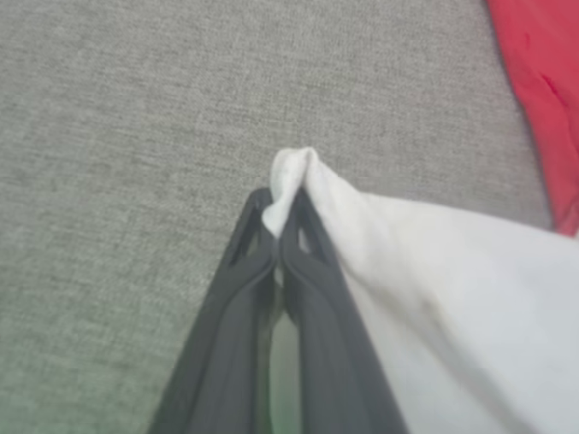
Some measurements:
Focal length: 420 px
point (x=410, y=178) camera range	12.1 cm
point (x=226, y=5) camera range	14.8 cm
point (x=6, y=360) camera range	8.7 cm
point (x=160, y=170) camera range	11.1 cm
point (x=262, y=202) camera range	9.7 cm
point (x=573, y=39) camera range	16.6 cm
